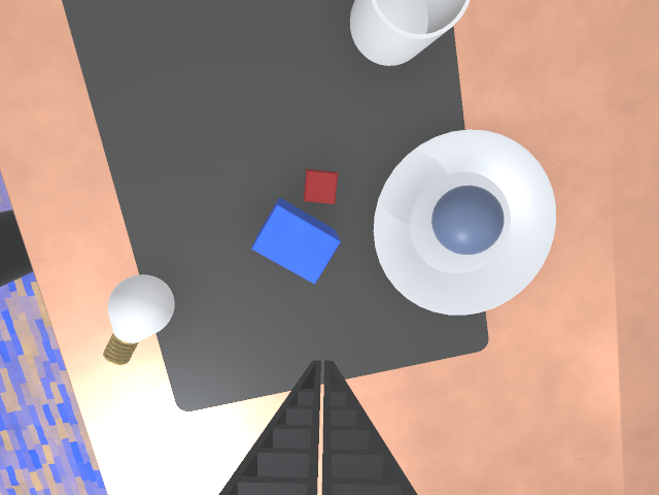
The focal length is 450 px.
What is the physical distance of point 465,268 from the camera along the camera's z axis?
483 millimetres

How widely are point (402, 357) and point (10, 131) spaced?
0.45m

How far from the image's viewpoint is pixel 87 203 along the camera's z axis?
0.44 meters

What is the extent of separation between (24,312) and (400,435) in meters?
1.05

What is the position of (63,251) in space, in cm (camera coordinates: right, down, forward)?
(-26.4, 0.4, 45.0)

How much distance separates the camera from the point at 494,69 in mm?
448

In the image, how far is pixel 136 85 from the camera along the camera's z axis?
42.4cm

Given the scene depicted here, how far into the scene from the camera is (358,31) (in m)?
0.40

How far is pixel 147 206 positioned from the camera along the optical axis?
1.468 ft

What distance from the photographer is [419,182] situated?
45.6 centimetres

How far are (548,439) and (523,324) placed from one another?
0.15m

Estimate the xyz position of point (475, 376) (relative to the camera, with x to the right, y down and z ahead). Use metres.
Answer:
(0.165, 0.147, 0.515)

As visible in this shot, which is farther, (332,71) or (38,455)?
(38,455)

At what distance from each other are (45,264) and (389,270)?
0.34 metres

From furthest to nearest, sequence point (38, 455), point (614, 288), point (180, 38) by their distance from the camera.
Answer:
point (38, 455), point (614, 288), point (180, 38)

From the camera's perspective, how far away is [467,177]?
0.46m

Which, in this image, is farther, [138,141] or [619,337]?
[619,337]
